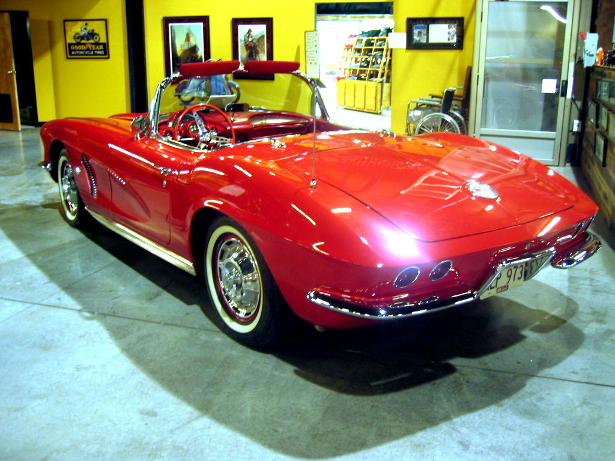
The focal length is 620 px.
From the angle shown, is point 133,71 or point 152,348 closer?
point 152,348

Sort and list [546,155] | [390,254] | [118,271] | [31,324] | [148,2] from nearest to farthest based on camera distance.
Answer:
1. [390,254]
2. [31,324]
3. [118,271]
4. [546,155]
5. [148,2]

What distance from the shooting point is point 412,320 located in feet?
10.1

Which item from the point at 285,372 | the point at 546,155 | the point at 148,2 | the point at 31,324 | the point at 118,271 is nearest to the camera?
the point at 285,372

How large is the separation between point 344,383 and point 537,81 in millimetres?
6260

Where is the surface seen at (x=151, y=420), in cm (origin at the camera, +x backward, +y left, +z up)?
(-226, 57, -69)

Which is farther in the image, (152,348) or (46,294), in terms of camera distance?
(46,294)

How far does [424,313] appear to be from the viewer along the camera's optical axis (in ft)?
7.26

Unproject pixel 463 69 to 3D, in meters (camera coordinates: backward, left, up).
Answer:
(-8.15, -2.04, 2.10)

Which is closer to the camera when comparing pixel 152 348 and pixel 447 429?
pixel 447 429

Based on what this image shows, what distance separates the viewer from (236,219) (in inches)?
102

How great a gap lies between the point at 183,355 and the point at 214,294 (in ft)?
1.16

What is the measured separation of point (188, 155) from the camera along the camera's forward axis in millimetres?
3088

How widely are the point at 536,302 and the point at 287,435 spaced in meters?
1.76

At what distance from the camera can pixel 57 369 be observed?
2.63 meters

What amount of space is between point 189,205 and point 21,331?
1.02 meters

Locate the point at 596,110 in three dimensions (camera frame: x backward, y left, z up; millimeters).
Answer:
(-6203, -2882, 1200)

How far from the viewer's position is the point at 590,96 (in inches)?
273

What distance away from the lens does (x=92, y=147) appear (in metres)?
3.90

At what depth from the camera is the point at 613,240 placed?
4.35 meters

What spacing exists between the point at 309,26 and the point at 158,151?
668 centimetres

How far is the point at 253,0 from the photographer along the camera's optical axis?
31.3ft

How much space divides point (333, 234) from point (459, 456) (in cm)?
86
